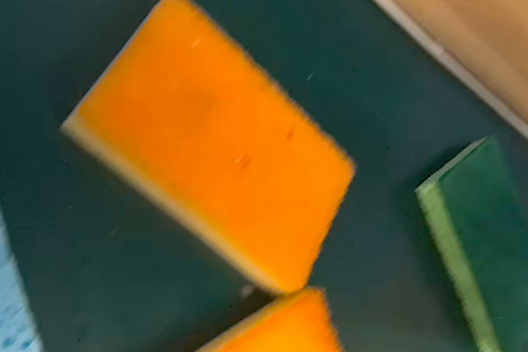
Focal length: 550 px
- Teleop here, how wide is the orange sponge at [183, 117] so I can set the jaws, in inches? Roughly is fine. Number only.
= 3
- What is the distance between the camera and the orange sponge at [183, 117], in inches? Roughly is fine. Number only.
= 9
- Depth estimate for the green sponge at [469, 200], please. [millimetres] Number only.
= 325
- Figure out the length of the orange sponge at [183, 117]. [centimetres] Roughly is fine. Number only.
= 11
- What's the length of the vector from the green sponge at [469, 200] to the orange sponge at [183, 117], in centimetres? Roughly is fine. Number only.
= 18
